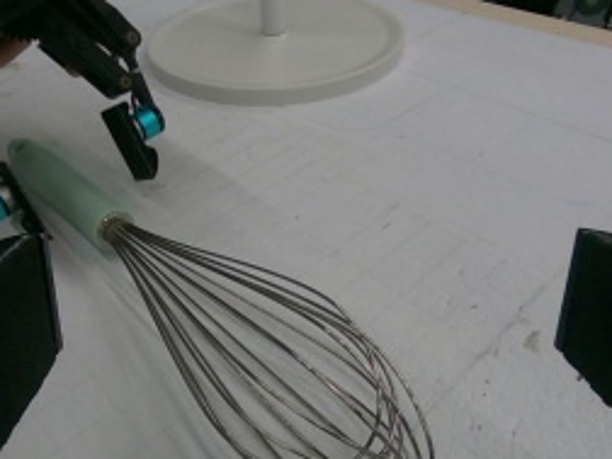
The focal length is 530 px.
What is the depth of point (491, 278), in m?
0.23
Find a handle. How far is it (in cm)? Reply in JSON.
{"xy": [54, 185], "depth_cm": 26.7}
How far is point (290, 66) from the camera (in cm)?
38.2
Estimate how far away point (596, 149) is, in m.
0.29
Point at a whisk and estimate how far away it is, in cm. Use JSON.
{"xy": [297, 387], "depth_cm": 19.5}
